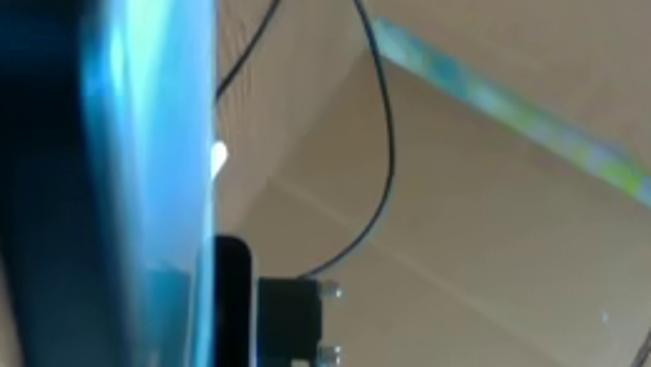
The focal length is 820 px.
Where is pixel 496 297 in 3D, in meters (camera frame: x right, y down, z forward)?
(0.187, 0.130, 1.004)

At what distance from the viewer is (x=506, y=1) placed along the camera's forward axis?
871 mm

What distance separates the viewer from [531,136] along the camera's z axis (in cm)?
106.2

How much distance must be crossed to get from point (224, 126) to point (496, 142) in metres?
0.48

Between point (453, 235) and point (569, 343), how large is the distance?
16.8 centimetres

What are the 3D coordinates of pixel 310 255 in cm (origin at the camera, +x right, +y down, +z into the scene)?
(-2.3, 8.6, 100.9)

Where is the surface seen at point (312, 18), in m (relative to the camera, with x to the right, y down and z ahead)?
(-0.014, -0.147, 0.738)

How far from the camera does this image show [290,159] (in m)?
1.04

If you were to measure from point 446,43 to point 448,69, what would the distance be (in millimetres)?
56

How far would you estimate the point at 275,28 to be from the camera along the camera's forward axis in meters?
0.65

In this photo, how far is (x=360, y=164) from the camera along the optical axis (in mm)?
1048

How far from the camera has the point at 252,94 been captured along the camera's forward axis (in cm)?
69.4

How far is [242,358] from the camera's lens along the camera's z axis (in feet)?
0.69

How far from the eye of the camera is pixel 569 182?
104.7cm

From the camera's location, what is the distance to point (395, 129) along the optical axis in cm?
106.3
